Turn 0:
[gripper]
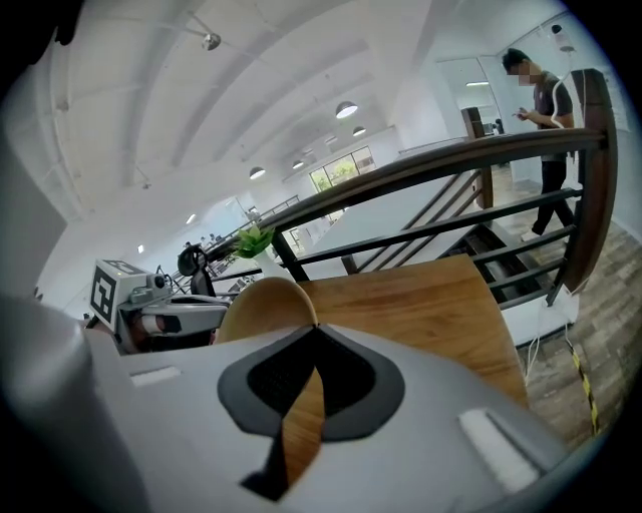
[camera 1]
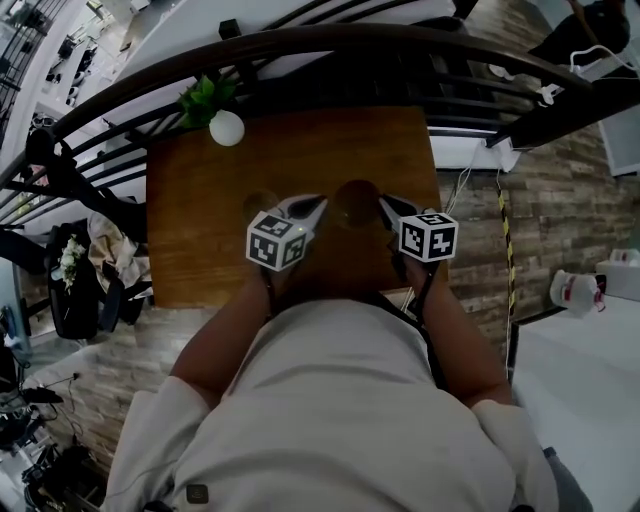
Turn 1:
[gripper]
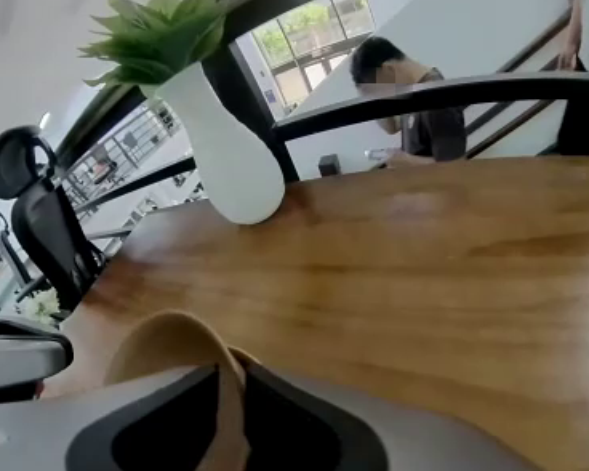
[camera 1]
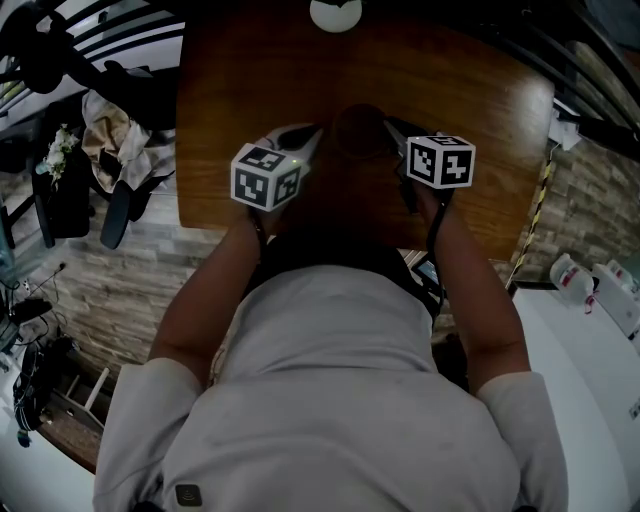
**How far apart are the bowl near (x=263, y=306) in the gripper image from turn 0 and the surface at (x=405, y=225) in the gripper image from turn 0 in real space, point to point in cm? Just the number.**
207

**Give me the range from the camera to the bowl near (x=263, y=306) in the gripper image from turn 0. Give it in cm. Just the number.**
15

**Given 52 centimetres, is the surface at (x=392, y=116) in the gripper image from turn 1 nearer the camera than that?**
yes

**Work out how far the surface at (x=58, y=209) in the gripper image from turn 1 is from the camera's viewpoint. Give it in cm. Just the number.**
59

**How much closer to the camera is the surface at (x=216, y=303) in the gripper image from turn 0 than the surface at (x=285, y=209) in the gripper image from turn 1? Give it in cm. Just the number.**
17

